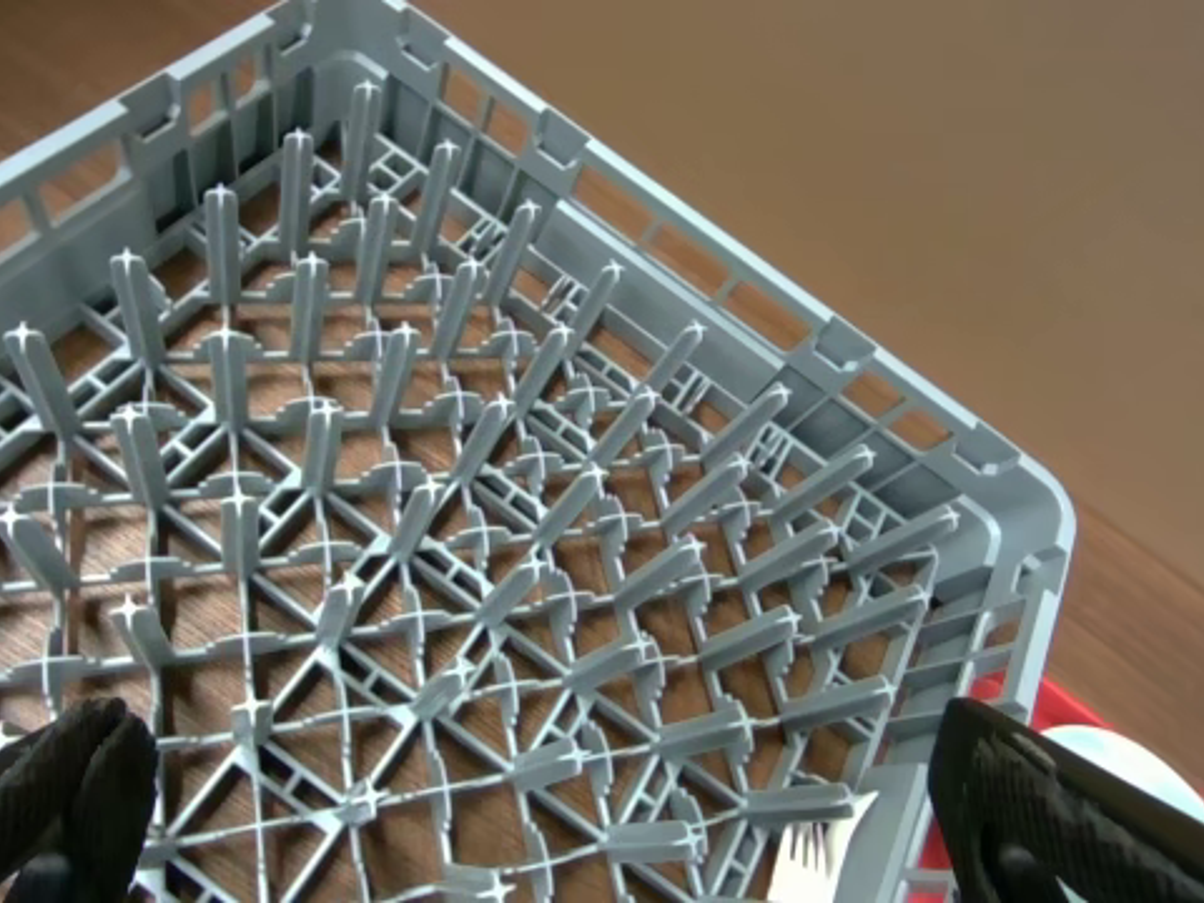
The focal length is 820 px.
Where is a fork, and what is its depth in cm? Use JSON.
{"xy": [811, 849], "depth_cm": 38.5}
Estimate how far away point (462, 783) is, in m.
0.362
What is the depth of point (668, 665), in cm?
41.9
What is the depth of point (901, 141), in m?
0.473
